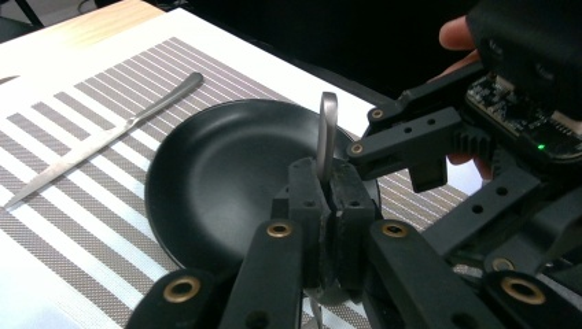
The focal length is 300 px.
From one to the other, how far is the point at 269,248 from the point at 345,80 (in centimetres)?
144.7

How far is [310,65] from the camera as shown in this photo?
1.459m

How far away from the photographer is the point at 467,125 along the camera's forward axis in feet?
0.421

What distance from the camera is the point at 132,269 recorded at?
0.229 m

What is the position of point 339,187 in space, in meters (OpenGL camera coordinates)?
(0.015, -0.007, -0.090)

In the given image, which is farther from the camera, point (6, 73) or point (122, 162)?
point (6, 73)

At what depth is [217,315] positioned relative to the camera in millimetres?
58

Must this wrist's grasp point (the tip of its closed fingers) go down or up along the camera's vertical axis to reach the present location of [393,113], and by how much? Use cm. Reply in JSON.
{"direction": "up", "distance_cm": 3.3}

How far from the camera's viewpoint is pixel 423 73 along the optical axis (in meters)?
1.231

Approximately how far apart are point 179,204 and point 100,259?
70 mm

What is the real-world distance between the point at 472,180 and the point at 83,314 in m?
0.404

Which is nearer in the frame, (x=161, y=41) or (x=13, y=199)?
(x=13, y=199)

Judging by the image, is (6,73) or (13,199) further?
(6,73)

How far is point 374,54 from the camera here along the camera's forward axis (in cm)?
126.7

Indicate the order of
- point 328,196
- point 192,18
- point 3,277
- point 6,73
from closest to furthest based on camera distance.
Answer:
1. point 328,196
2. point 3,277
3. point 6,73
4. point 192,18

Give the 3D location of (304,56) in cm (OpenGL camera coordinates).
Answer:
(6.0, 52.4, -144.7)

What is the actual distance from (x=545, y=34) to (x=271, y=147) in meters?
0.246

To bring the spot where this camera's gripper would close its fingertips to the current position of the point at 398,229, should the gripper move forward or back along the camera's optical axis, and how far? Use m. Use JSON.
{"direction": "back", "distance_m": 0.041}

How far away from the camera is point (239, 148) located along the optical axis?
12.18 inches

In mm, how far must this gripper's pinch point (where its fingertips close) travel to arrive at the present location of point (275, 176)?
187

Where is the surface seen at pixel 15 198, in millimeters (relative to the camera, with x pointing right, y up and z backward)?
(-225, -27, -240)

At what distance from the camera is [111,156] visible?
0.285 metres

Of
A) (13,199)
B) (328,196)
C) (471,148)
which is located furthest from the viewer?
(13,199)

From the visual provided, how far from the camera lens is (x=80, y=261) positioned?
22.6 cm

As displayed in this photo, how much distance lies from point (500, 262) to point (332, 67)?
143.2 centimetres

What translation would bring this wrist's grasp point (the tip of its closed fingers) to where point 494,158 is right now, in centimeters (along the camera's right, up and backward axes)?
(7.2, 1.0, -0.6)

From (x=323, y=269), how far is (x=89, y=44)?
47.2 centimetres
